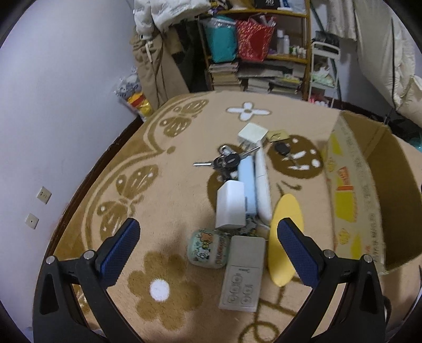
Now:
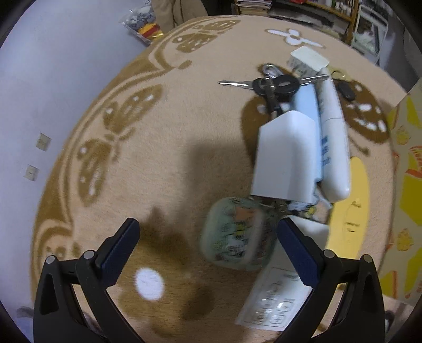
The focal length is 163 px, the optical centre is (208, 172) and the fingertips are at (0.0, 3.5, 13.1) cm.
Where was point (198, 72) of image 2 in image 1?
[180, 155]
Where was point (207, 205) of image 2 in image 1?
[190, 236]
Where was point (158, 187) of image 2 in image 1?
[162, 230]
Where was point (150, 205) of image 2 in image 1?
[157, 241]
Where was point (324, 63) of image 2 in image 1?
[262, 134]
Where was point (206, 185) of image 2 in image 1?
[190, 226]
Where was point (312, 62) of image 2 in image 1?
[252, 137]
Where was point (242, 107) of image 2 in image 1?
[208, 179]
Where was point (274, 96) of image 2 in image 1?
[226, 169]
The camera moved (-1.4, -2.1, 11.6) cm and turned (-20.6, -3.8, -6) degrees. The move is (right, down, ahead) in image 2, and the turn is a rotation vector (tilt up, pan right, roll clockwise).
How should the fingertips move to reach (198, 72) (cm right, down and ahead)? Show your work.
In image 1: (180, 155)
Lens distortion: too large to triangulate
Depth by eye ≈ 19.2 cm
Right of the camera ≈ -1.3 cm
Down from the camera ≈ -13.6 cm
From the fingertips = (right, down, depth) - fingertips = (-1.3, -13.6, 19.2) - (0.0, 3.5, 13.1) = (-1.3, -17.1, 6.1) cm
Between the fingers? no
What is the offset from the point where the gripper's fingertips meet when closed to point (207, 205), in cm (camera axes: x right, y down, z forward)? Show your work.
In image 1: (190, 236)
Lens distortion: too large to triangulate
Depth by eye ≈ 14.0 cm
Right of the camera = (x - centre x) * depth / focal length = (207 - 208) * 14.0 / 163 = -0.1 cm
Down from the camera = (y - centre y) * depth / focal length = (205 - 172) * 14.0 / 163 = 2.8 cm
From the fingertips = (right, down, depth) - fingertips = (-0.1, 2.8, 14.0) - (0.0, 3.5, 13.1) = (-0.1, -0.7, 0.9) cm
Between the fingers? maybe
